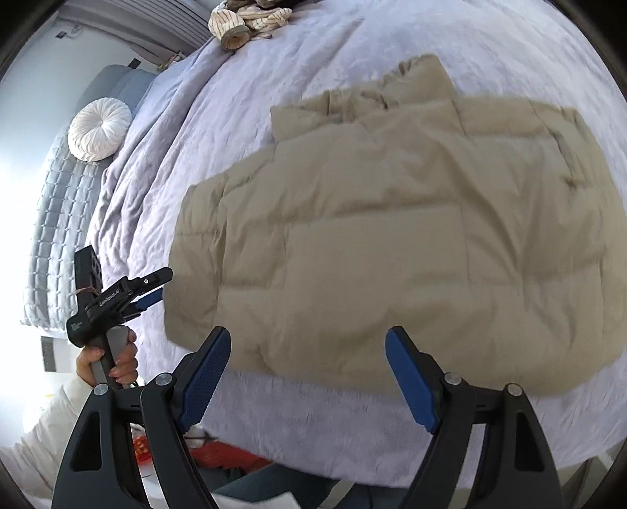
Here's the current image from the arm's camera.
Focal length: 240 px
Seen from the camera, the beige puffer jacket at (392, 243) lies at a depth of 7.3 in.
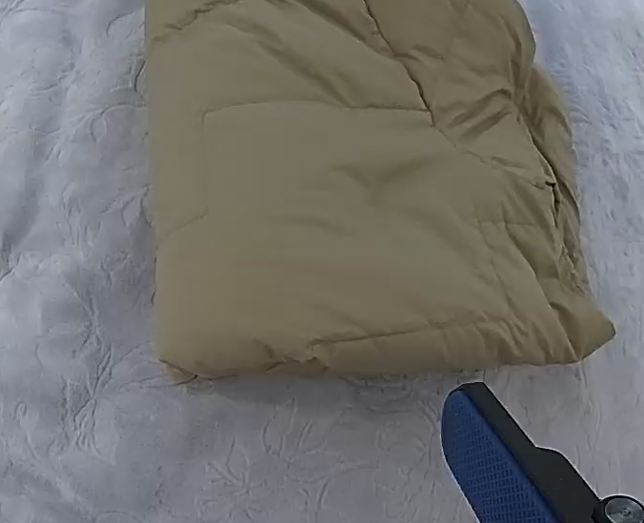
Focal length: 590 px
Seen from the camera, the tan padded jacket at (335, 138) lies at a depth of 11.7 in.
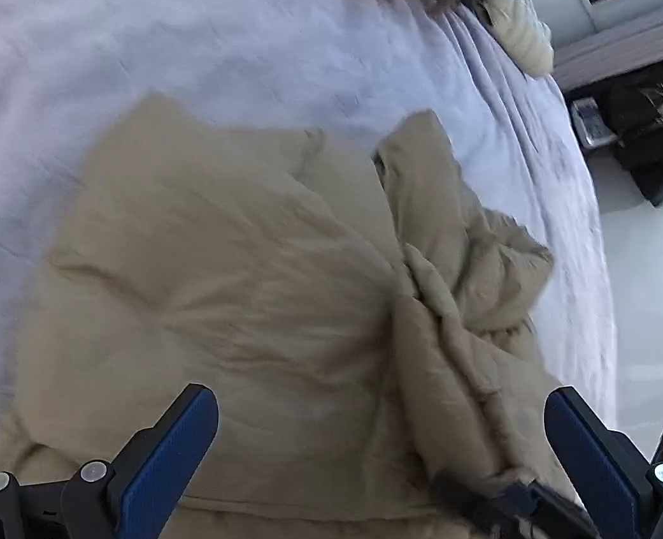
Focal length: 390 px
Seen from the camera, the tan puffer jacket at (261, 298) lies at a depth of 7.2 in.
